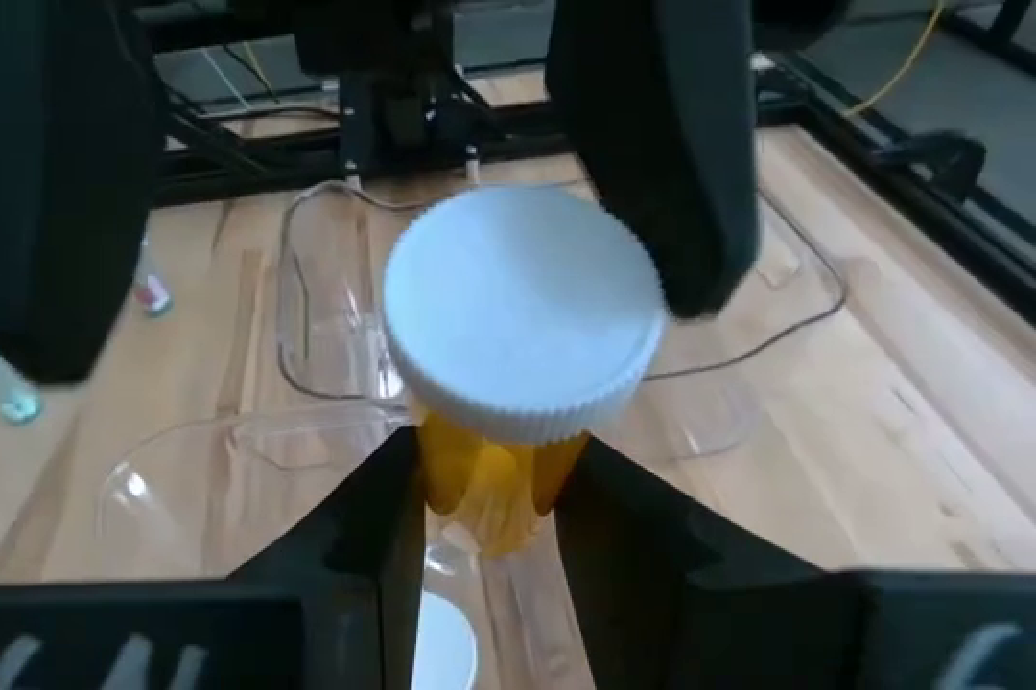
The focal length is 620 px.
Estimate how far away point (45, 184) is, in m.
0.061
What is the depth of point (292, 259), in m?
0.491
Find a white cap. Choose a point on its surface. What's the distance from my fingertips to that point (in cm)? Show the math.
Where the fingertips would meet: at (496, 452), depth ≈ 10.9 cm
White cap: at (524, 290), depth ≈ 6.8 cm
Forward = object depth - fingertip depth = 6.8 - 10.9 = -4.1 cm
Right of the fingertips ≈ -0.1 cm
Down from the fingertips ≈ -2.5 cm
Straight-line distance = √(forward² + right² + down²) = √((-4.1)² + (-0.1)² + (-2.5)²) = 4.8 cm
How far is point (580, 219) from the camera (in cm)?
7.2
